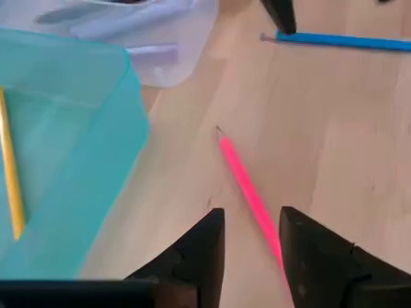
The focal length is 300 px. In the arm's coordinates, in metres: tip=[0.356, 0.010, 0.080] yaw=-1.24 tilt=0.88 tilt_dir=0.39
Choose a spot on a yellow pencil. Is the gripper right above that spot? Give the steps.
Yellow pencil: pixel (8, 160)
Spot straight below the gripper: (252, 271)
Gap right in the picture: about -0.180 m
Gap up in the picture: about 0.082 m
Picture right, in the arm's axes = (cos(yaw), sin(yaw)) = (cos(-1.24), sin(-1.24)) = (0.325, -0.946)
Picture up, in the arm's axes = (-sin(yaw), cos(yaw)) = (0.946, 0.325)
Move = gap right * picture right + gap up * picture up = -0.180 * (0.325, -0.946) + 0.082 * (0.946, 0.325) = (0.019, 0.197) m
New position = tip + move = (0.356, 0.010) + (0.019, 0.197) = (0.375, 0.207) m
Distance to move = sqrt(0.019^2 + 0.197^2) = 0.198 m
Lined up (within 0.02 m)? 0.198 >= 0.02, so no
